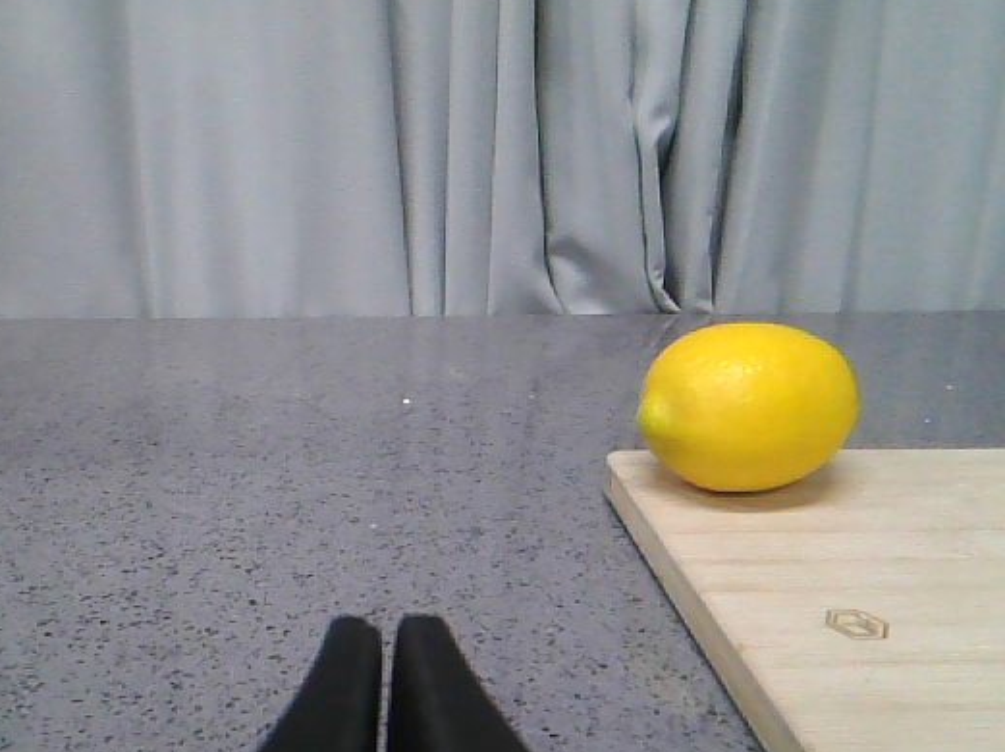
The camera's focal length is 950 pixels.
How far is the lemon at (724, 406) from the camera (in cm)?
34.0
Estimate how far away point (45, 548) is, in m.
0.367
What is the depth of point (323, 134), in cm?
67.8
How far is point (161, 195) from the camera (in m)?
0.698
